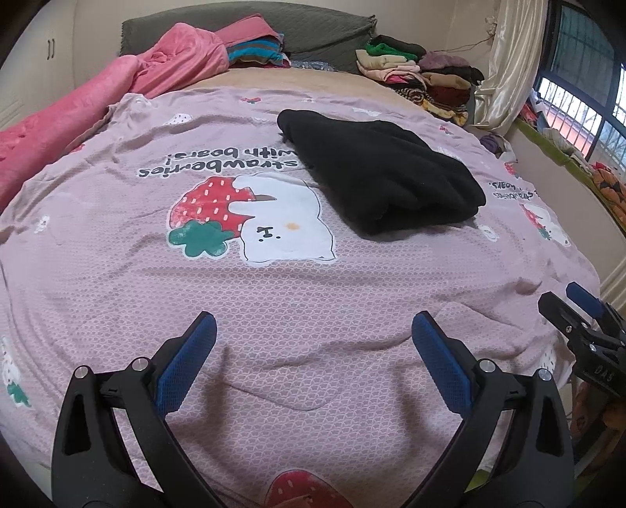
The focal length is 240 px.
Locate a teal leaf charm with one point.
I can't tell, because I don't see any teal leaf charm.
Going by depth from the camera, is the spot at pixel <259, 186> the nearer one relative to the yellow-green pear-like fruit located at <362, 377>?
I'd need a view that shows the yellow-green pear-like fruit, and this one doesn't.
